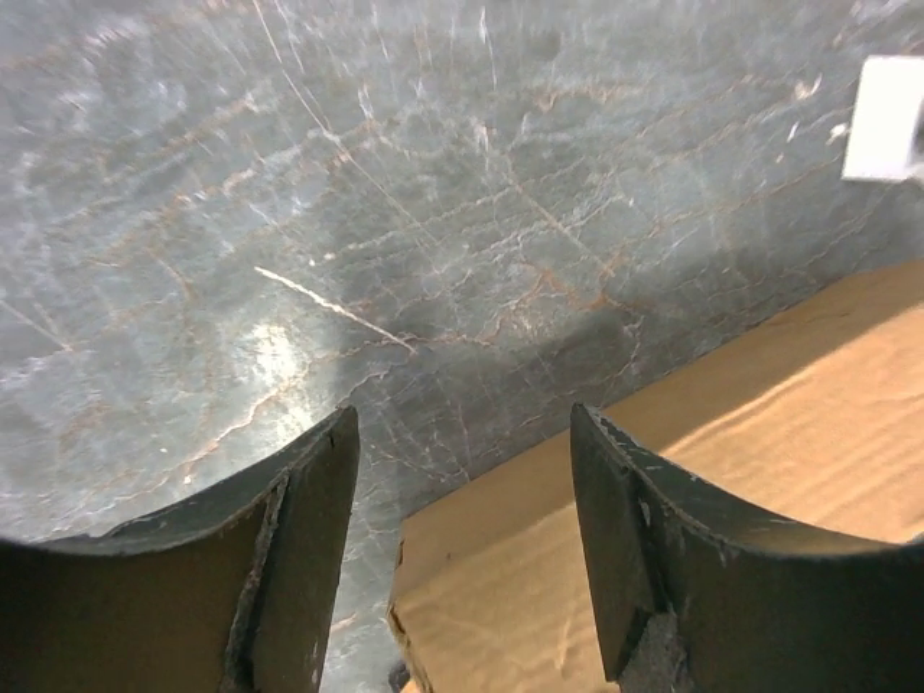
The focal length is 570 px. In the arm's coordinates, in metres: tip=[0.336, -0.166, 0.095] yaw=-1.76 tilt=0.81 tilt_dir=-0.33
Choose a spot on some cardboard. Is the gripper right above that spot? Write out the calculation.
Cardboard: pixel (800, 417)
Going straight down, the gripper lands at: (433, 381)
Offset right in the image ≈ 0.094 m
Offset up in the image ≈ -0.001 m
Image right, in the arm's axes = (cos(yaw), sin(yaw)) = (cos(-1.76), sin(-1.76)) = (-0.188, -0.982)
Image up, in the arm's axes = (-sin(yaw), cos(yaw)) = (0.982, -0.188)
Move = offset right · image right + offset up · image up = 0.094 · (-0.188, -0.982) + (-0.001) · (0.982, -0.188) = (-0.019, -0.092) m
New position = tip + move = (0.336, -0.166) + (-0.019, -0.092) = (0.317, -0.258) m
Distance to move = √((-0.019)² + (-0.092)²) = 0.094 m
Lined up (within 0.02 m)? 0.094 ≥ 0.02, so no
